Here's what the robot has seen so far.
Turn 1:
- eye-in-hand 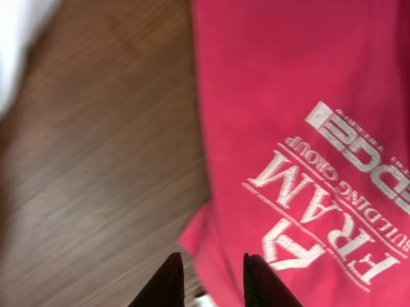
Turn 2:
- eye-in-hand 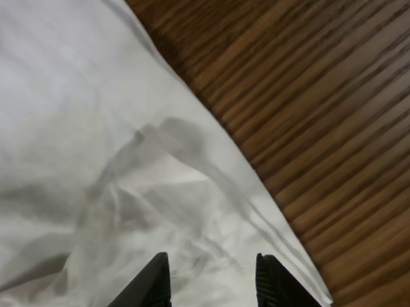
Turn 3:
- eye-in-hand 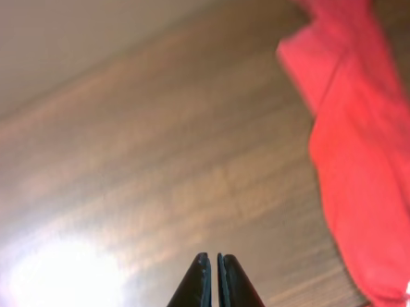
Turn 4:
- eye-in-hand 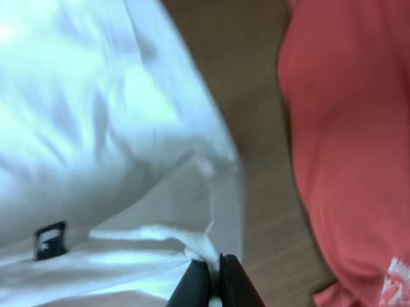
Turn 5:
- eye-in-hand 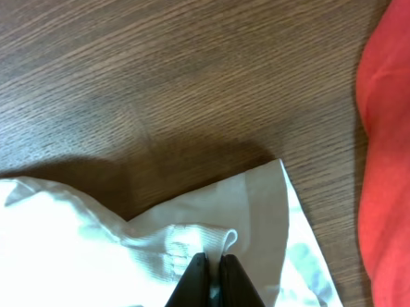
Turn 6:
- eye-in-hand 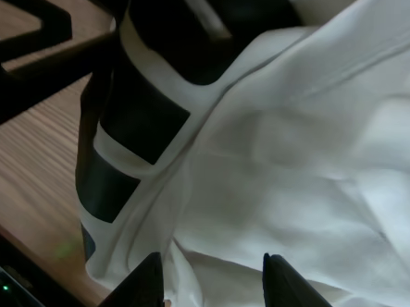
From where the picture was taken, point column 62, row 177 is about twenty-seven centimetres away.
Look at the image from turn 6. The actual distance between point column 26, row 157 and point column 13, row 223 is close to twelve centimetres.
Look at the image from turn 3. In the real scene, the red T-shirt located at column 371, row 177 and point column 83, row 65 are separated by fifty-three centimetres, point to point.
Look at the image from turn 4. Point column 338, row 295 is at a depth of thirty-two centimetres.
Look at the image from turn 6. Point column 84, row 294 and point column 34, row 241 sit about eight centimetres from each other.
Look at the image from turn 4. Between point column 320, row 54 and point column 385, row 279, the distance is twenty-four centimetres.
